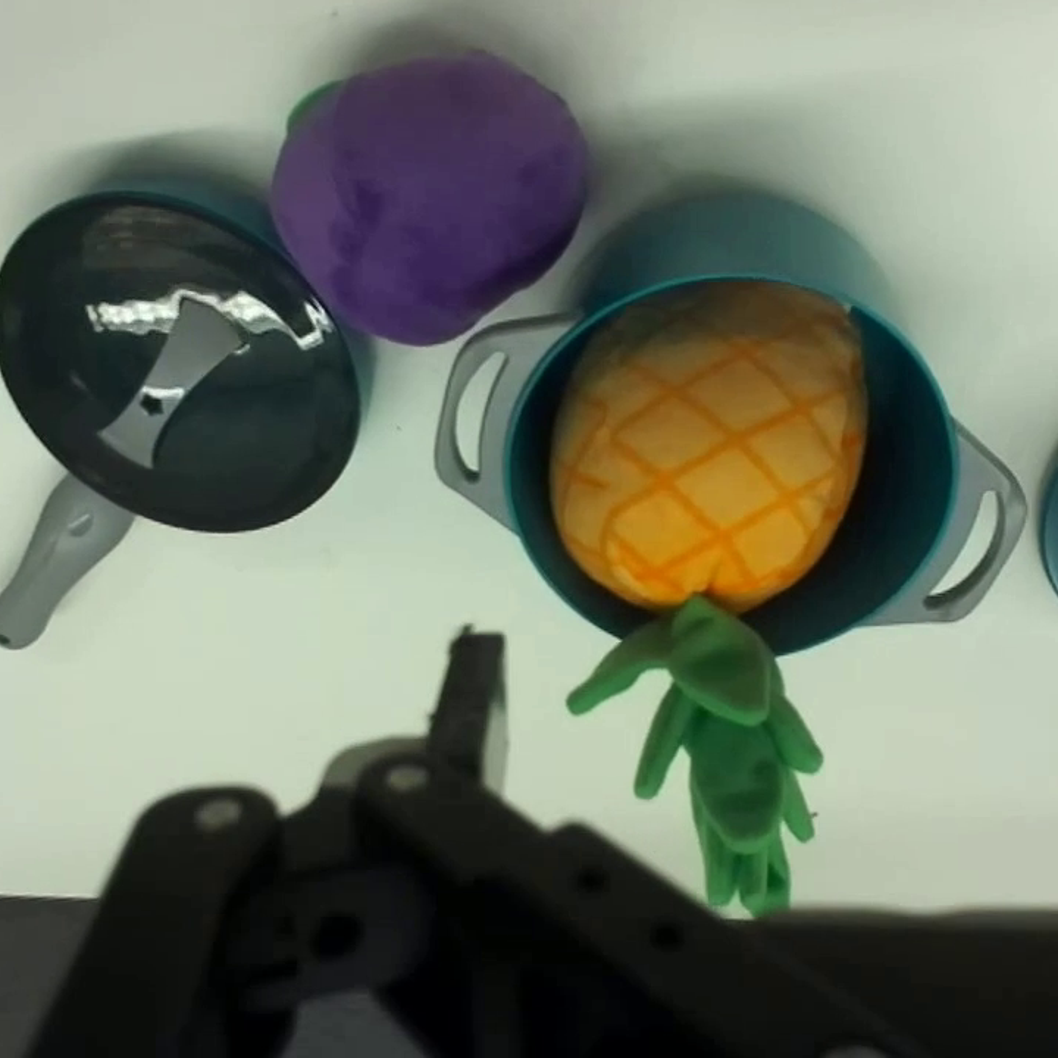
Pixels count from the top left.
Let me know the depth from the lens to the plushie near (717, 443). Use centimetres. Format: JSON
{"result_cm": 24.7}
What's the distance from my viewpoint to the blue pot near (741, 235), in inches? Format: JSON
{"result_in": 10.6}
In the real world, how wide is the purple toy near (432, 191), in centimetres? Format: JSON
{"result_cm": 7.9}
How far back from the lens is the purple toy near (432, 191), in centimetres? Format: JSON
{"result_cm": 25.9}
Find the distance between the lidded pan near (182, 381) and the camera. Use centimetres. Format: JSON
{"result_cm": 31.3}
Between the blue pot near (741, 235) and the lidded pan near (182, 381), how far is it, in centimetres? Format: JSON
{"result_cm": 16.4}
